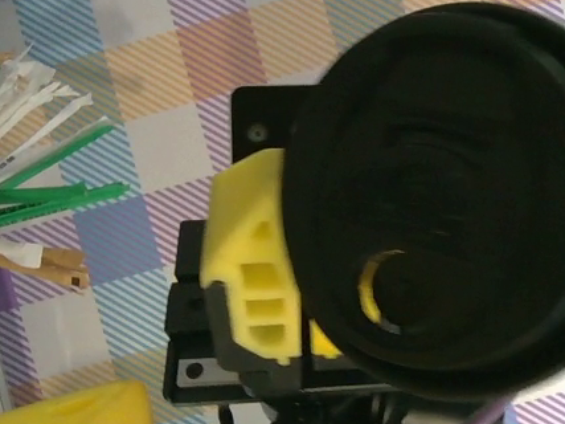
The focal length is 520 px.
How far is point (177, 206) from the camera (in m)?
0.60
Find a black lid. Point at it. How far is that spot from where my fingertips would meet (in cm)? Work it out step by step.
Where the fingertips would meet: pixel (364, 409), depth ~ 9.3 cm
Black lid: pixel (469, 176), depth ~ 10.5 cm
Forward = object depth - fingertip depth = 10.5 - 9.3 = 1.2 cm
Right of the fingertips ~ 2.1 cm
Down from the fingertips ~ -4.2 cm
Straight-line distance = sqrt(forward**2 + right**2 + down**2) = sqrt(1.2**2 + 2.1**2 + (-4.2)**2) = 4.8 cm
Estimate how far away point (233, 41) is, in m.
0.60
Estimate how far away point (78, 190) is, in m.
0.38
